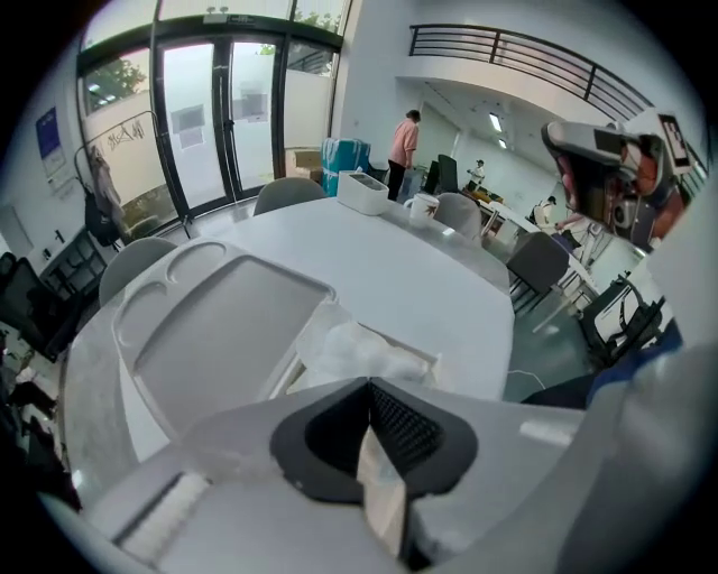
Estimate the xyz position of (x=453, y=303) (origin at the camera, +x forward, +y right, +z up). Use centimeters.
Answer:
(27.7, 15.9, -1.8)

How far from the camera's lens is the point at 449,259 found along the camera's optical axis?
1.222 ft

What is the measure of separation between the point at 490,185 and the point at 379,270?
450.6 centimetres

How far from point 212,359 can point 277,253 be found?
0.221 m

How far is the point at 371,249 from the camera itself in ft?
1.166

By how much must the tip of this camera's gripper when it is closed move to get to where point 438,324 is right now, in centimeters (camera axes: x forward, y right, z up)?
(13.3, 10.5, 0.5)

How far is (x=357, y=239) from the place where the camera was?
1.239ft

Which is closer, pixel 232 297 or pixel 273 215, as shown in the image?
pixel 232 297

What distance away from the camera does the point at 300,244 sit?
33.8 cm

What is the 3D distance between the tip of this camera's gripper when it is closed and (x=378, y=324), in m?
0.123

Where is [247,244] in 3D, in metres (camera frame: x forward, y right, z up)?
(0.322, -0.254, 0.105)

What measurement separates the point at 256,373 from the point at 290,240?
11.08 inches

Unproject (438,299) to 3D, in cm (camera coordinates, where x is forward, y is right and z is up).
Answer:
(27.8, 12.8, -1.2)

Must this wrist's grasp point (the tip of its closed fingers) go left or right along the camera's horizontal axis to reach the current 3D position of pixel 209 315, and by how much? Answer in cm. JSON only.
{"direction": "left", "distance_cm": 22.5}

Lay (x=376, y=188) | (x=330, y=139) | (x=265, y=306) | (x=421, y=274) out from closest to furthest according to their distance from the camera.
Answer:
(x=265, y=306) → (x=421, y=274) → (x=376, y=188) → (x=330, y=139)

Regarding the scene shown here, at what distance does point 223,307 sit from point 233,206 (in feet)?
9.080

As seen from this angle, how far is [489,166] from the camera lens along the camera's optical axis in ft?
8.811

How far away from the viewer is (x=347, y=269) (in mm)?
302

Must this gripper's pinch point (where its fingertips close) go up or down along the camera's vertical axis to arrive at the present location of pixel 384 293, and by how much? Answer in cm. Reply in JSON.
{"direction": "up", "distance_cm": 5.3}

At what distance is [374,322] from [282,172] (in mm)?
3004

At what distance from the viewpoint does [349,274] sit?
0.295m

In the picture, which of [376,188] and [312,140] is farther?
[312,140]

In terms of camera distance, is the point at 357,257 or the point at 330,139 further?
the point at 330,139

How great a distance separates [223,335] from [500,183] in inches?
186.23

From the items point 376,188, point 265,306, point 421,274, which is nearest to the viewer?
point 265,306

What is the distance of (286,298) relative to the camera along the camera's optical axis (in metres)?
0.230

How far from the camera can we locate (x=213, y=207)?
1760 mm
